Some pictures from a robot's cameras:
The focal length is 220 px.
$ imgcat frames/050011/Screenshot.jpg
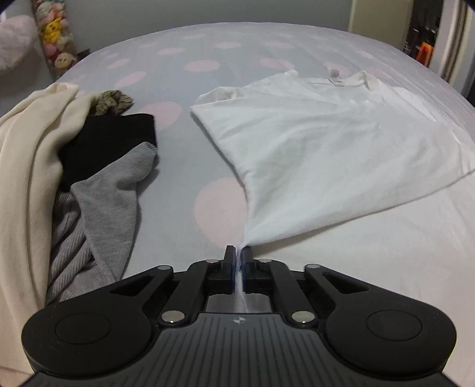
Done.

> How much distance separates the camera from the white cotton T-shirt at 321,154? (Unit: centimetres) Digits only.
22
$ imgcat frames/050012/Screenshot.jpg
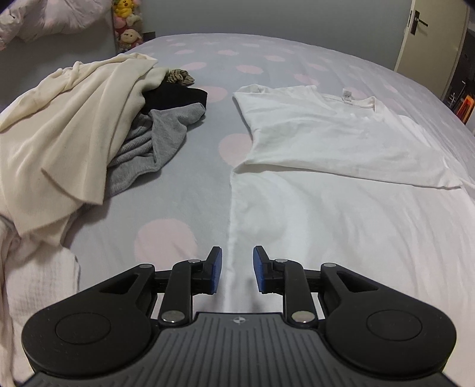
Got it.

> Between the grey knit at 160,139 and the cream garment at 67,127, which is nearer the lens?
cream garment
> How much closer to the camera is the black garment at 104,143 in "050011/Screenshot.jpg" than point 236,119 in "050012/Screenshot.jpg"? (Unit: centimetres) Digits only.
15
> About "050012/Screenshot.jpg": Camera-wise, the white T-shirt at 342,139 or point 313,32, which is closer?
white T-shirt at 342,139
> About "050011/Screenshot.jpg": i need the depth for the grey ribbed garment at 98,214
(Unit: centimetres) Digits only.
15
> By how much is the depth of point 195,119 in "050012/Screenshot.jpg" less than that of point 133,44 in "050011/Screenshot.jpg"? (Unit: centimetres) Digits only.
28
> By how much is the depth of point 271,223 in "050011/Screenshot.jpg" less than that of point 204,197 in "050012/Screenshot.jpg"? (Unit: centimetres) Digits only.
8
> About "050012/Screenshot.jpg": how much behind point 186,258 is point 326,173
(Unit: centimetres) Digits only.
8
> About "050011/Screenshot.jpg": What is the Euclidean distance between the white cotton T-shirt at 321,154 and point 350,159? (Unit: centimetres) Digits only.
4
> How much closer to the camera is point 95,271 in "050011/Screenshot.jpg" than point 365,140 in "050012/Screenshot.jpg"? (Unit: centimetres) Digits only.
21
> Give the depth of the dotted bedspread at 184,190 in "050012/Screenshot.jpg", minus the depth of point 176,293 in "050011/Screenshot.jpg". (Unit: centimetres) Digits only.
18
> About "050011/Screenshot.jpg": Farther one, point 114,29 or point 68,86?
point 114,29
